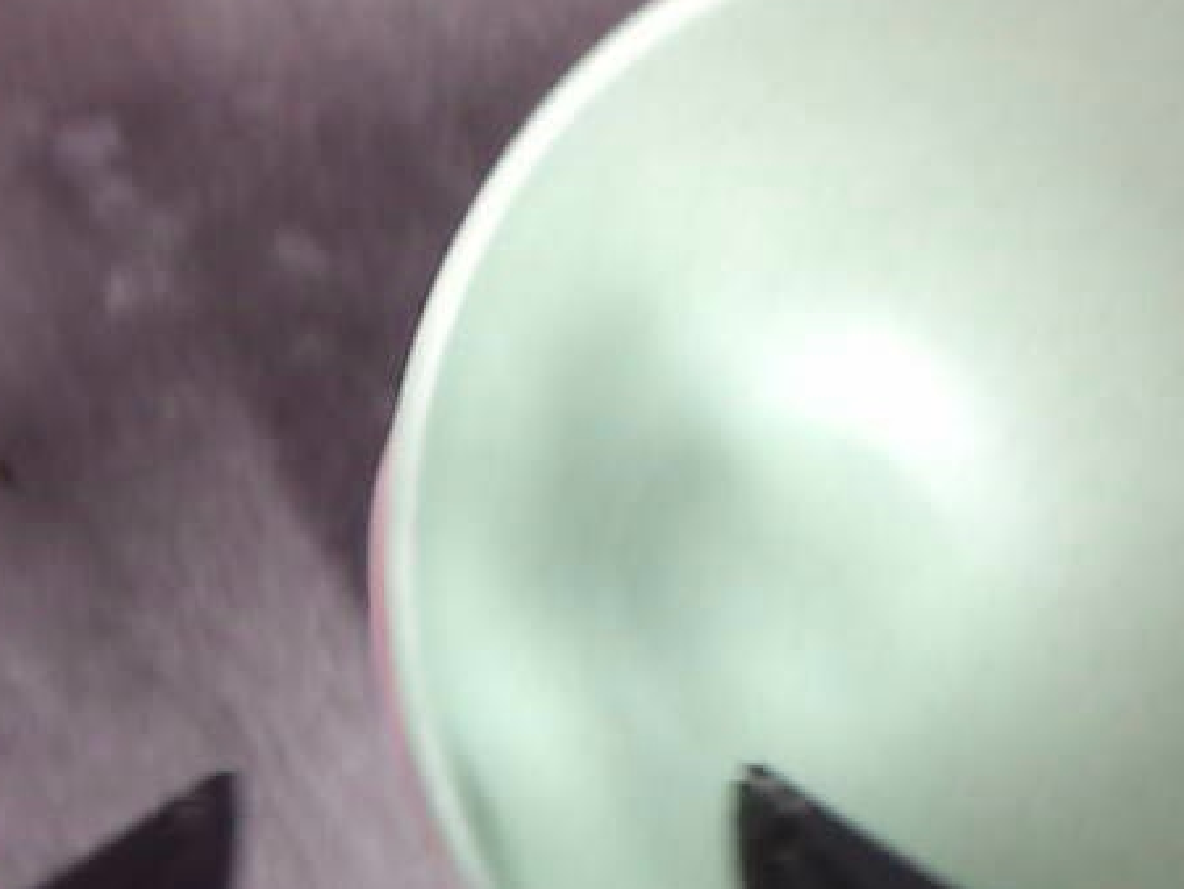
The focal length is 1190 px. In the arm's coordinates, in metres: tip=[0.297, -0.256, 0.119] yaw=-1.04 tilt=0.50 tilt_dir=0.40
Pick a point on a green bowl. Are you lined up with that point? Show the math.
Green bowl: pixel (864, 537)
Spot straight below the gripper: (481, 802)
Error right in the image: about 0.079 m
Error up in the image: about 0.046 m
Image right, in the arm's axes = (cos(yaw), sin(yaw)) = (cos(-1.04), sin(-1.04)) = (0.506, -0.862)
Image up, in the arm's axes = (-sin(yaw), cos(yaw)) = (0.862, 0.506)
Move = error right * image right + error up * image up = 0.079 * (0.506, -0.862) + 0.046 * (0.862, 0.506) = (0.080, -0.045) m
Target = tip + move = (0.297, -0.256) + (0.080, -0.045) = (0.377, -0.301) m
Length of the move = sqrt(0.080^2 + (-0.045)^2) = 0.092 m
Lined up (within 0.02 m)? 0.092 >= 0.02, so no
